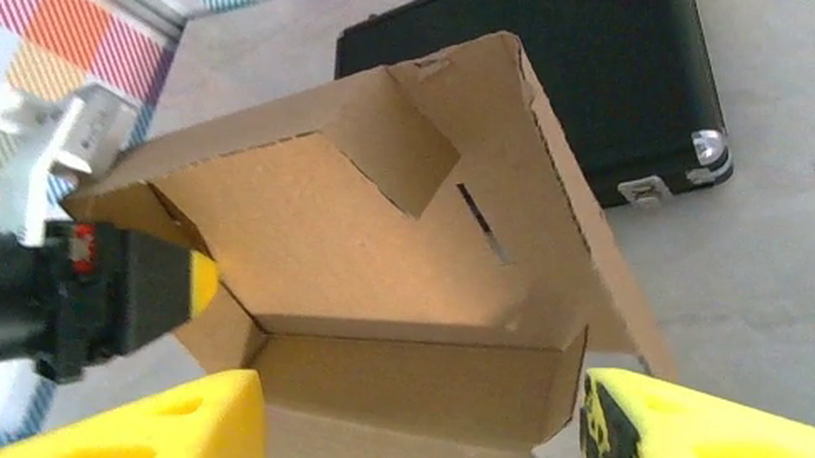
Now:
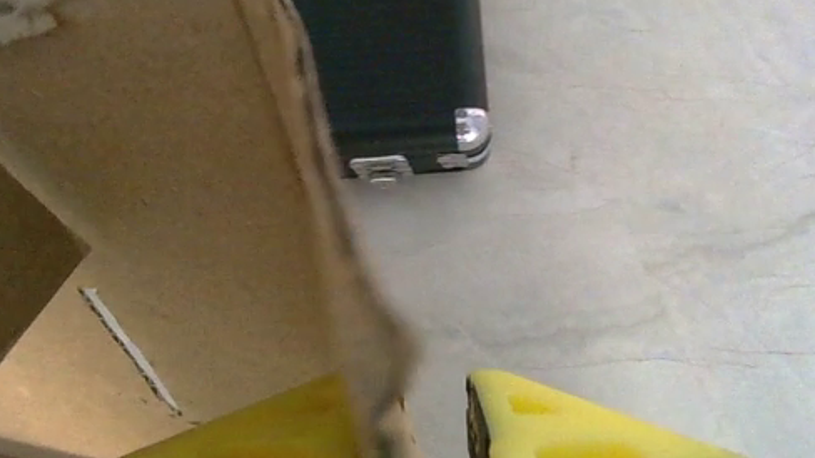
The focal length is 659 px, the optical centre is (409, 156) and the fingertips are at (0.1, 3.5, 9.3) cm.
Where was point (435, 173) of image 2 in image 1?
[690, 191]
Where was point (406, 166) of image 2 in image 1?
[663, 185]
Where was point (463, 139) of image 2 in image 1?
[702, 155]
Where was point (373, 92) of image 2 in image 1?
[626, 133]
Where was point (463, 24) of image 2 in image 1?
[690, 70]
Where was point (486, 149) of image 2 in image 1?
[727, 163]
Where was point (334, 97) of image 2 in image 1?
[596, 141]
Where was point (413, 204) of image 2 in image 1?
[676, 218]
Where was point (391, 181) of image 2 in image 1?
[653, 199]
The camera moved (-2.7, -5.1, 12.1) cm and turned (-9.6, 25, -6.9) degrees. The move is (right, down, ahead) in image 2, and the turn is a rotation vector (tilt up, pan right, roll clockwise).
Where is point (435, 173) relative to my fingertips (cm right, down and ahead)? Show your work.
In image 1: (690, 191)
Lens distortion: small
With the camera's turn undone = (690, 191) rotated by (9.6, -25, 6.9) degrees = (388, 95)
Shift in y = 95 − 173 = -78 px
Pixels from centre = 95 − 156 = -61 px
Depth = (focal length × move down − pixels from centre × move ahead) / shift = (659 × (-5.1) − (-61) × 12.1) / (-78) = (-3360.9 − (-738.1)) / (-78) = -2622.8 / (-78) = 33.6 cm
Right of the camera = (x − centre x) × depth / focal length = (435 − 409) × 33.6 / 659 = 1.3 cm
Down from the camera = (y − centre y) × depth / focal length = (173 − 156) × 33.6 / 659 = 0.9 cm
Offset = (right, down, depth) − fingertips = (1.3, 0.9, 33.6) − (0.1, 3.5, 9.3) = (1.2, -2.6, 24.3) cm
Between the fingers? no
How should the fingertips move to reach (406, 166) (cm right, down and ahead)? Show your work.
In image 1: (663, 185)
Lens distortion: small
With the camera's turn undone = (663, 185) rotated by (9.6, -25, 6.9) degrees = (366, 86)
Shift in y = 86 − 166 = -80 px
Pixels from centre = 86 − 156 = -70 px
Depth = (focal length × move down − pixels from centre × move ahead) / shift = (659 × (-5.1) − (-70) × 12.1) / (-80) = (-3360.9 − (-847)) / (-80) = -2513.9 / (-80) = 31.4 cm
Right of the camera = (x − centre x) × depth / focal length = (406 − 409) × 31.4 / 659 = -0.1 cm
Down from the camera = (y − centre y) × depth / focal length = (166 − 156) × 31.4 / 659 = 0.5 cm
Offset = (right, down, depth) − fingertips = (-0.1, 0.5, 31.4) − (0.1, 3.5, 9.3) = (-0.2, -3.0, 22.1) cm
Between the fingers? no
